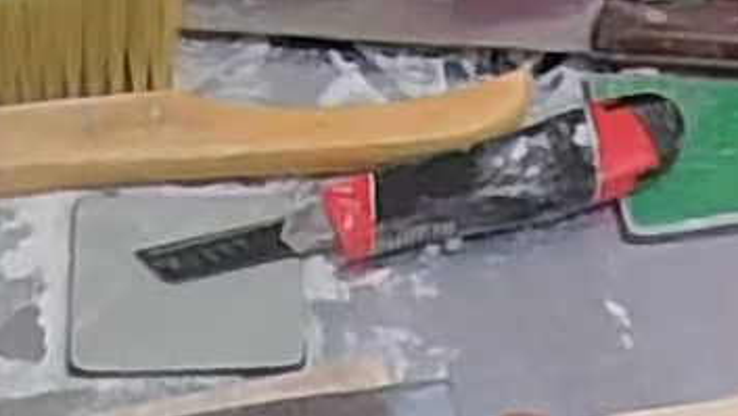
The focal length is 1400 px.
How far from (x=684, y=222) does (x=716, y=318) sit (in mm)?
42

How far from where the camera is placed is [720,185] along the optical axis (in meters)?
0.564

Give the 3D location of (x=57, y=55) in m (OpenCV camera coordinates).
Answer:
(-0.125, -0.061, 0.554)

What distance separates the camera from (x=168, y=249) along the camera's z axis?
515 millimetres

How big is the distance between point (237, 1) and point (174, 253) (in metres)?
0.134

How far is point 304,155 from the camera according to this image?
54.1cm

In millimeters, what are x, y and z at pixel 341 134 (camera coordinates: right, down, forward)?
(-11, -28, 545)

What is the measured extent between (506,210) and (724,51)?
133 mm

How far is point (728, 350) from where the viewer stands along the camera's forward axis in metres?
0.526

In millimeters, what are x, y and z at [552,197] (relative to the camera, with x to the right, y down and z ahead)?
(70, -4, 541)

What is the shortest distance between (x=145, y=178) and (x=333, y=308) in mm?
88

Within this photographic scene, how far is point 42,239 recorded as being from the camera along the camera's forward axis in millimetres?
519

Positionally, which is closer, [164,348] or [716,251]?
[164,348]

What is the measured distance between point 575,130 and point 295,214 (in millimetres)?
113

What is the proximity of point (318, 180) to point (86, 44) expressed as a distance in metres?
0.109

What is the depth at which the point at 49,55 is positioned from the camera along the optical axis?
0.553 meters

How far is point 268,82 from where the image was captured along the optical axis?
22.88 inches

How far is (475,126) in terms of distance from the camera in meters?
0.555

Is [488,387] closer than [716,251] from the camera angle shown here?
Yes

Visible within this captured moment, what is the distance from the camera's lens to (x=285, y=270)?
520 millimetres
